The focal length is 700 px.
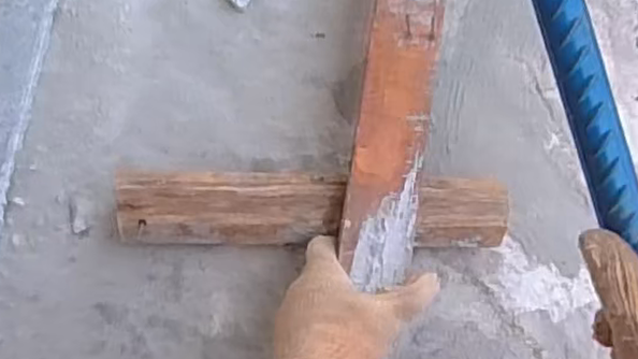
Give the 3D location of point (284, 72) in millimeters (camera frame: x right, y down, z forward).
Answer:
(-33, -100, 658)

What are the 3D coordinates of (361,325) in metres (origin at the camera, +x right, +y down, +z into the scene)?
(0.031, 0.107, 0.506)

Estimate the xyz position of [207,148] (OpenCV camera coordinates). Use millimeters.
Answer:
(-102, -28, 639)

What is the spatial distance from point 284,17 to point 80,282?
30.8cm

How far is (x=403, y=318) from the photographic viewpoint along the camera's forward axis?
1.705ft

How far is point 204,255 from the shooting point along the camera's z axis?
2.064 feet

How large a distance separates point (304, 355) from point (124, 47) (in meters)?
0.34

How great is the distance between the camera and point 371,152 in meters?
0.56

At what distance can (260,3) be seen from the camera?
664mm

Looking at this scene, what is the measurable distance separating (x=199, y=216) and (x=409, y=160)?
7.20 inches

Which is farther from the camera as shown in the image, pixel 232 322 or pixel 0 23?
pixel 232 322

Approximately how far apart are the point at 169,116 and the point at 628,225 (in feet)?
1.36

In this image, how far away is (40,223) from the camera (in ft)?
2.04

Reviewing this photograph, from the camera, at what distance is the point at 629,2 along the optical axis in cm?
69.6

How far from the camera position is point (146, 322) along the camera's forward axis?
24.37 inches

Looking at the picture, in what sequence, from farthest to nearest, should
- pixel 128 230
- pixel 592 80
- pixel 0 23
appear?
1. pixel 128 230
2. pixel 0 23
3. pixel 592 80

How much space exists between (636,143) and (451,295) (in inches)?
9.33

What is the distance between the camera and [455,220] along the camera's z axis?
1.981ft

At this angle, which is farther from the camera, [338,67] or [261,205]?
[338,67]

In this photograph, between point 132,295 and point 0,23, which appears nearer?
point 0,23

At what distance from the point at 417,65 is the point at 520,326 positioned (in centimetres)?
26.4

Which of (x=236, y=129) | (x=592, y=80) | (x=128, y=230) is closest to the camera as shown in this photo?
(x=592, y=80)

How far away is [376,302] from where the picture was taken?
1.689ft
